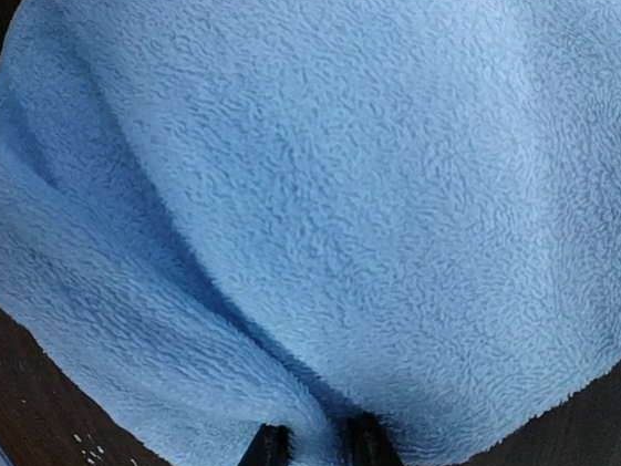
Operator: Camera-to-spot at pixel x=606, y=361 range?
(A) 11.9 cm
(B) 7.4 cm
(C) 4.5 cm
(D) 19.4 cm
Robot: (B)
Operator: Camera-to-spot at pixel x=537, y=359 range?
(A) 7.6 cm
(B) 22.5 cm
(C) 13.1 cm
(D) 4.5 cm
Robot: (A)
Operator: Camera-to-spot at pixel x=435, y=368 range?
(A) 13.5 cm
(B) 8.1 cm
Robot: (B)
Operator: Camera-to-spot at pixel x=211, y=385 range?
(A) 2.8 cm
(B) 14.3 cm
(C) 8.3 cm
(D) 4.8 cm
Robot: (C)
Operator: Camera-to-spot at pixel x=399, y=267 range?
(A) 7.9 cm
(B) 2.0 cm
(C) 15.8 cm
(D) 3.9 cm
Robot: (A)
Operator: Camera-to-spot at pixel x=499, y=210 range?
(A) 3.4 cm
(B) 7.2 cm
Robot: (B)
Operator: Find the distance between the spot at pixel x=71, y=113 and the camera.
(A) 8.2 cm
(B) 16.1 cm
Robot: (A)
Operator: If you measured straight from the spot at pixel x=606, y=361 to the spot at pixel x=499, y=210 with a ruler, what would you get?
(A) 5.4 cm
(B) 23.3 cm
(C) 11.3 cm
(D) 2.6 cm
Robot: (A)
